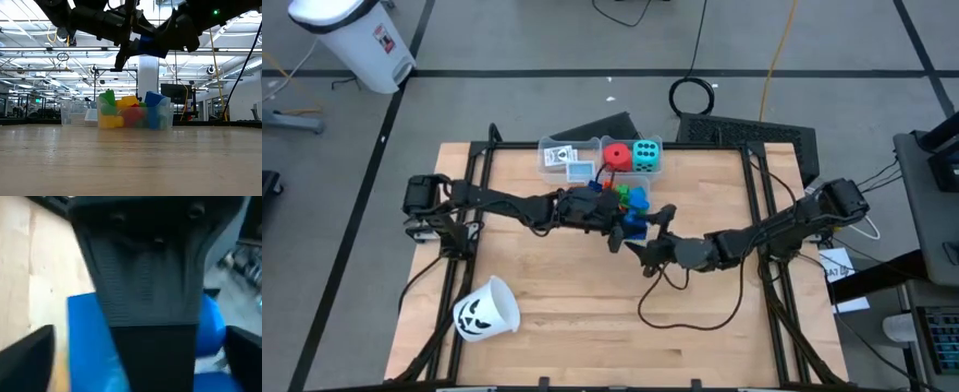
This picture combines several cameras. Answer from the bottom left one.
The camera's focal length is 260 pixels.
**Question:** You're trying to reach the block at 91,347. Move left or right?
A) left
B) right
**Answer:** A

